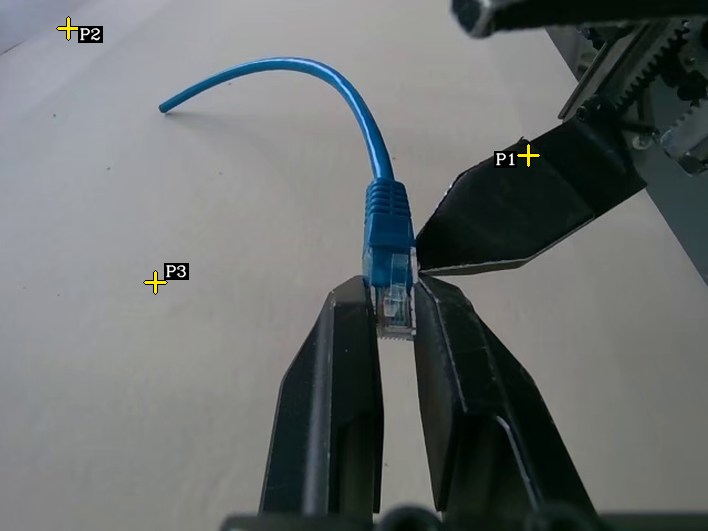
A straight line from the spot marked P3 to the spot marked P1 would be 134 millimeters long.
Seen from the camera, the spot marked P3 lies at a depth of 162 millimeters.
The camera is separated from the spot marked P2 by 322 millimeters.
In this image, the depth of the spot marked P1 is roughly 120 millimeters.
